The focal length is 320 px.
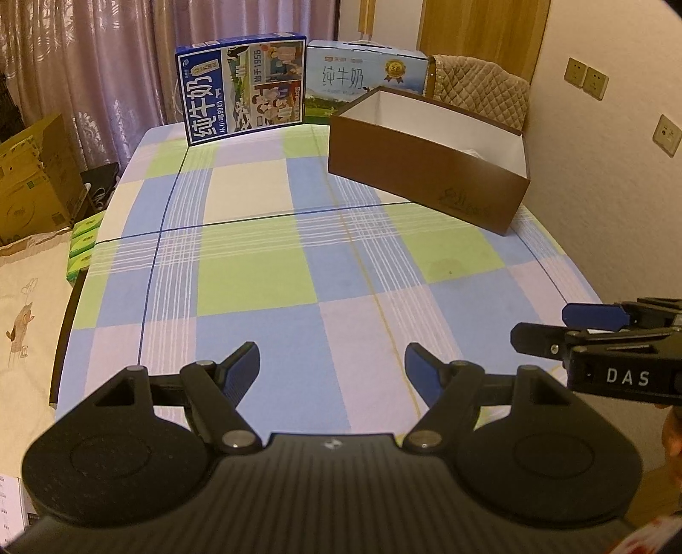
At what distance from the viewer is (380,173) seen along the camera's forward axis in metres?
0.520

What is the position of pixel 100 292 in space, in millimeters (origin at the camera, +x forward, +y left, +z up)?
(357, 325, -31)

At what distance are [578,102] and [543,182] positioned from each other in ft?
1.096

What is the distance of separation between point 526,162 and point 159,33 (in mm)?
1517

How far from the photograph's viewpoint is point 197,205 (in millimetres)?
491

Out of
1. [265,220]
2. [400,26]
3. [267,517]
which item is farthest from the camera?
[400,26]

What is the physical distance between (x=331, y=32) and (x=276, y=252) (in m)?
1.398

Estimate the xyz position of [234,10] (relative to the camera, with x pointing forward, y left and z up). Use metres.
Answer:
(1.048, 0.455, 1.208)

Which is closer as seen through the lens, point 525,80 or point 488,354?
point 488,354

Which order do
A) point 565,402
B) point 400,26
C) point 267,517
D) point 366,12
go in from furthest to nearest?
point 366,12, point 400,26, point 565,402, point 267,517

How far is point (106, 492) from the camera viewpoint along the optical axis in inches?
1.41

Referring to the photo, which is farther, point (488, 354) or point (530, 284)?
point (530, 284)

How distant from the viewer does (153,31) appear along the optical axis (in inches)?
38.21

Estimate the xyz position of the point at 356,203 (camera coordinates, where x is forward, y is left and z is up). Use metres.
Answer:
(0.514, -0.039, 0.111)

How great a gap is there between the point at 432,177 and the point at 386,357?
30.1 centimetres

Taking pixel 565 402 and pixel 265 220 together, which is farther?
pixel 265 220

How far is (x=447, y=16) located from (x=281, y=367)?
951 millimetres

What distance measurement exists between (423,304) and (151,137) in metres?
0.746

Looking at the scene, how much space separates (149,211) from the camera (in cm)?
47.5

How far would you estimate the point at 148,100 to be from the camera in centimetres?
124.9

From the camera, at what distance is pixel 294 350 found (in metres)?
0.331

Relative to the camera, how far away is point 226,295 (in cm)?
37.6

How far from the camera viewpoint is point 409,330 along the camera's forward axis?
0.356 meters
